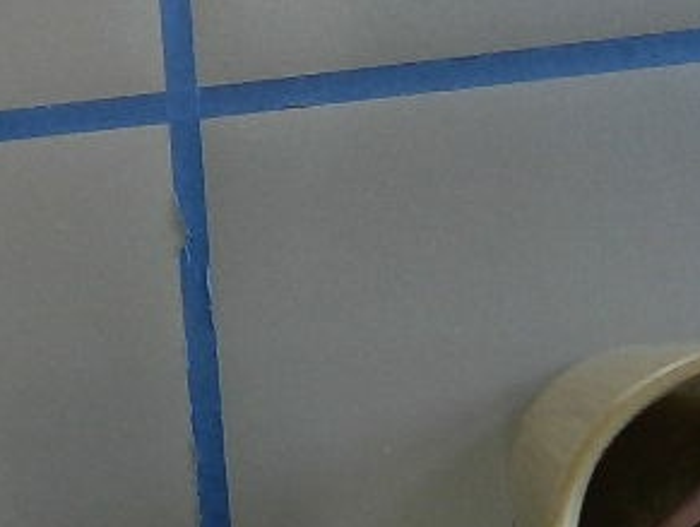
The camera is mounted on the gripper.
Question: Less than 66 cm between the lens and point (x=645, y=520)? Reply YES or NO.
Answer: YES

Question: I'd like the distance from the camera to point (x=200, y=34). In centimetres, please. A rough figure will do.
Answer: 36 cm, roughly.

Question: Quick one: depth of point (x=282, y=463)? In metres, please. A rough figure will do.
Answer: 0.34 m or so.

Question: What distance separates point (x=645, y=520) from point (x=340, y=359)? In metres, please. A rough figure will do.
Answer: Around 0.10 m.

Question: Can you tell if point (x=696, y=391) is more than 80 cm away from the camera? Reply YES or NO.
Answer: NO

